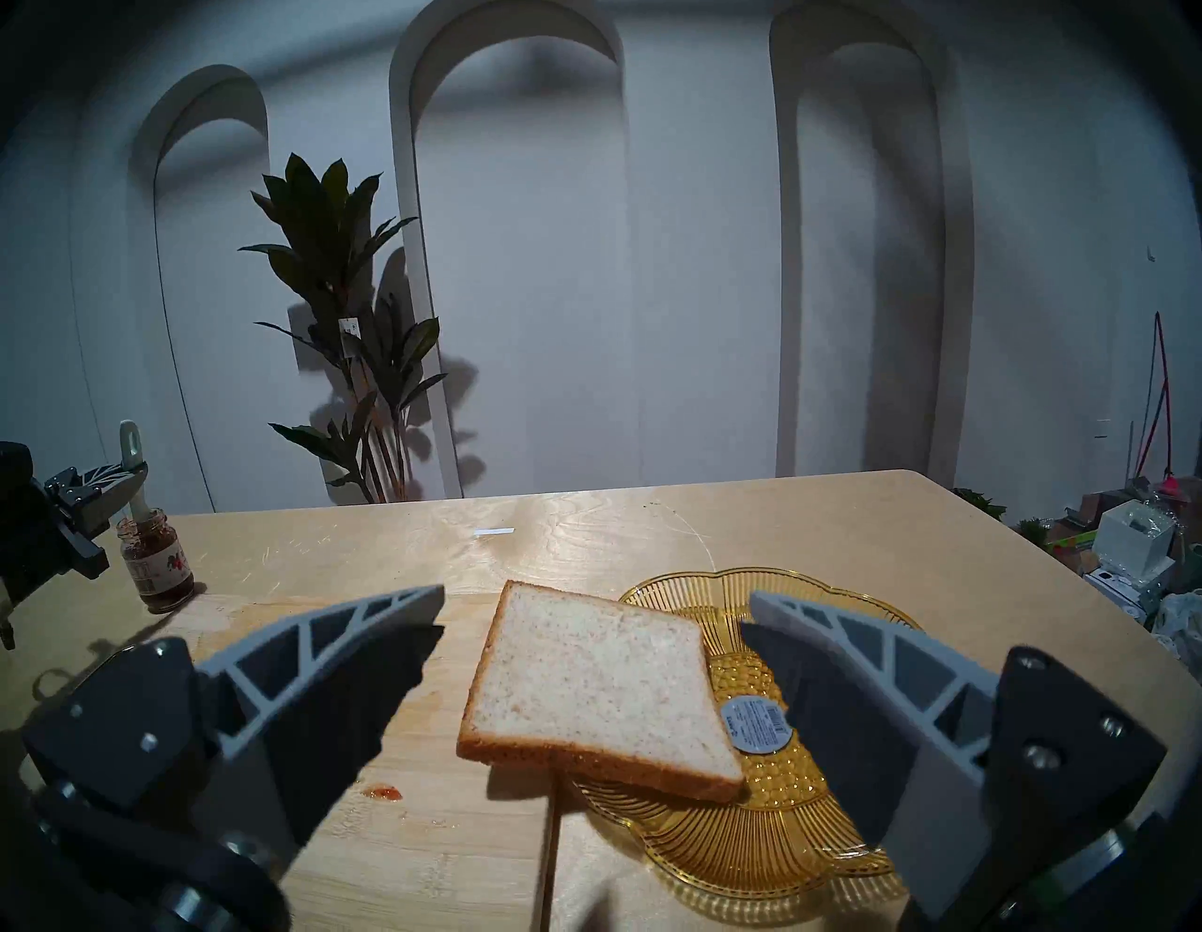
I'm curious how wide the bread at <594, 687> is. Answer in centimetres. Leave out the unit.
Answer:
12.5
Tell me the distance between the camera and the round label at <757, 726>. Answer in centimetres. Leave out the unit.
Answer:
23.4
